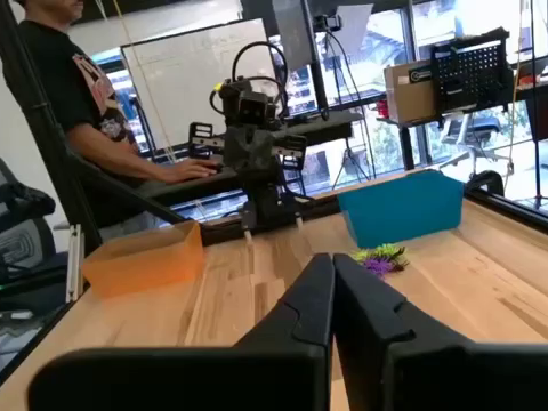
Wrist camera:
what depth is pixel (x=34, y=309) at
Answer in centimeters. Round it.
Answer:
The camera is 80 centimeters from pixel (x=34, y=309).
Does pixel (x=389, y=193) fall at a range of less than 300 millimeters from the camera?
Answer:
no
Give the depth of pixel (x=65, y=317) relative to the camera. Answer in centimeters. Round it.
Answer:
Around 61 centimeters.
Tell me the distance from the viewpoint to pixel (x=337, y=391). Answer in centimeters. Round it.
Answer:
About 32 centimeters.
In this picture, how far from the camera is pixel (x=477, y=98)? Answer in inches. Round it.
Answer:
The camera is 86 inches from pixel (x=477, y=98).
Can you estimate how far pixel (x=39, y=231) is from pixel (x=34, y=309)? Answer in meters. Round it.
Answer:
Best guess: 1.46 meters.
